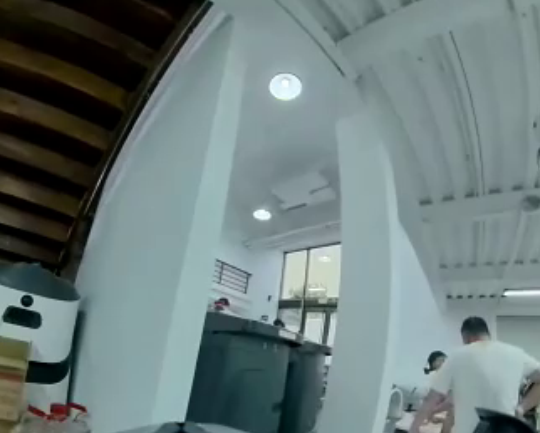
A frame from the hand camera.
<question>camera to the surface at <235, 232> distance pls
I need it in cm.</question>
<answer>The surface at <235, 232> sits about 698.9 cm away.</answer>
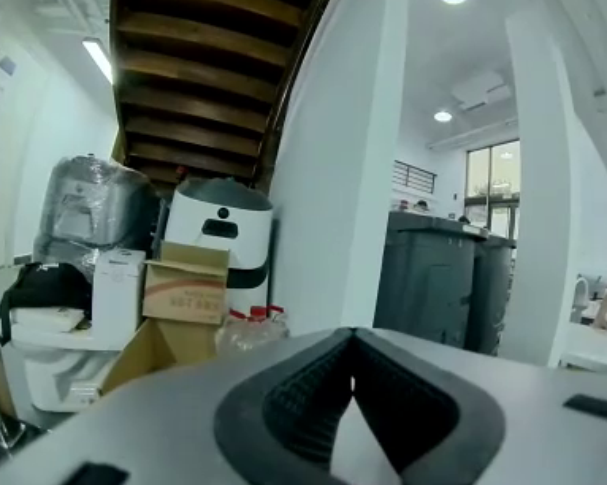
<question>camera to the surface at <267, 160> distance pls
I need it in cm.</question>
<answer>The surface at <267, 160> sits about 208.1 cm away.</answer>
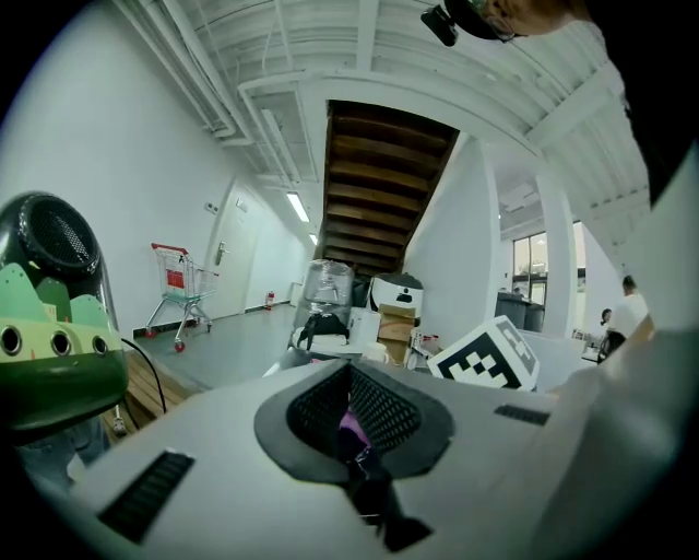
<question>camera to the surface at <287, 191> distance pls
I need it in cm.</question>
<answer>The surface at <287, 191> sits about 246.9 cm away.</answer>
